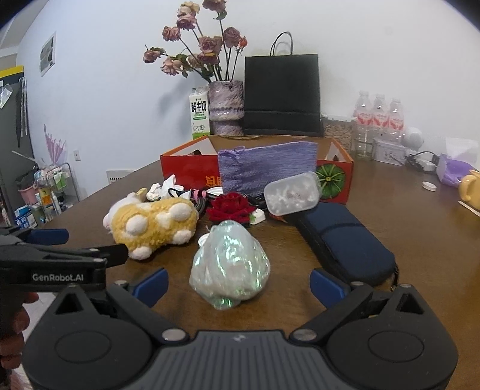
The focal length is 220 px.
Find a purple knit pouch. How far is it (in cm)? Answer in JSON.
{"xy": [245, 169], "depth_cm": 31.0}
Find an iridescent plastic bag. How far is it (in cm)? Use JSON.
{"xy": [230, 268], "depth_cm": 15.6}
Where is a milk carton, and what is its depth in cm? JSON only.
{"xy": [199, 96], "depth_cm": 74.4}
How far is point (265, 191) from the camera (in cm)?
27.2
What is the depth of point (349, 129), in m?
0.608
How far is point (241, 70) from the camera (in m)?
0.723
